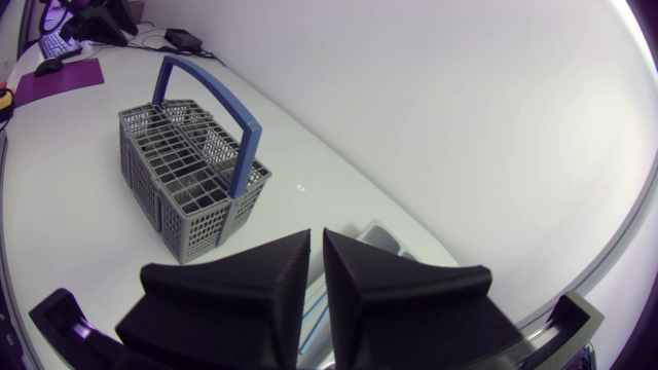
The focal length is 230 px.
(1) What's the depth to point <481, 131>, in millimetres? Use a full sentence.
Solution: The estimated depth of point <481, 131> from the camera is 532 millimetres.
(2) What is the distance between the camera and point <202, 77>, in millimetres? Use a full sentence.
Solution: The estimated depth of point <202, 77> from the camera is 225 millimetres.
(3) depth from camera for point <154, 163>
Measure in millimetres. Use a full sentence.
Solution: Seen from the camera, point <154, 163> lies at a depth of 229 millimetres.
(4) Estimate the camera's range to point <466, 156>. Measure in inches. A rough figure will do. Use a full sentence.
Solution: The distance between the lens and point <466, 156> is 23 inches.
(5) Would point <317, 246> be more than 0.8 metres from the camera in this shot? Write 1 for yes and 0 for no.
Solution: 0
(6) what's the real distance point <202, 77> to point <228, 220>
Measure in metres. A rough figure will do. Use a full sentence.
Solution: Taking depth into account, point <202, 77> and point <228, 220> are 0.18 metres apart.
